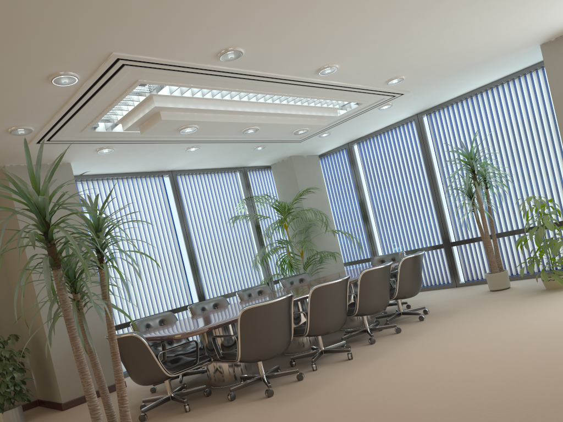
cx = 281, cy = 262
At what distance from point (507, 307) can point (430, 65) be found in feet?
10.0

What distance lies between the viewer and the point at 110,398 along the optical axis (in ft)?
8.51

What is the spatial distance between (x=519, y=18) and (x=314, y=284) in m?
3.74

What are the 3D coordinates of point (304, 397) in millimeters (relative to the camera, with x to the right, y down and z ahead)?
(199, 1149, 4123)

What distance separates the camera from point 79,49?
357 centimetres

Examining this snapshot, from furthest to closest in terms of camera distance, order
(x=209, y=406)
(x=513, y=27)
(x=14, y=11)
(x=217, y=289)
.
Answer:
(x=217, y=289), (x=513, y=27), (x=209, y=406), (x=14, y=11)

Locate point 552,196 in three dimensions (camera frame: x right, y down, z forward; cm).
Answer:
(401, -97, 716)

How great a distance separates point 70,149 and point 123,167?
145 cm

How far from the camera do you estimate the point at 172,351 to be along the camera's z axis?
5.86 m

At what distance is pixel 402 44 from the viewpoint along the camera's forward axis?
196 inches

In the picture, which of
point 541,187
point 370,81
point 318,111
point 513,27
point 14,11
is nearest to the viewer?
point 14,11

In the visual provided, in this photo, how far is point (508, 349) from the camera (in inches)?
163

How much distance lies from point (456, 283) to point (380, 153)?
109 inches

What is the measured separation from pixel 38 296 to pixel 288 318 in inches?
128

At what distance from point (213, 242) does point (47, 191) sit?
250 inches

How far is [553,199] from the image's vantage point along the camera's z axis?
23.5 ft

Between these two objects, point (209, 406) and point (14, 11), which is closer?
point (14, 11)

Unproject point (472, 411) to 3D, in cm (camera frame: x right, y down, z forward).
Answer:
(119, 93, 302)

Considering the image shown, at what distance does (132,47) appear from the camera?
3726 mm

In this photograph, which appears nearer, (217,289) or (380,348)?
(380,348)

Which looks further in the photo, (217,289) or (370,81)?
(217,289)

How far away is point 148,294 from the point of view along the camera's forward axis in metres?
7.67

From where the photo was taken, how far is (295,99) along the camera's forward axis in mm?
6100
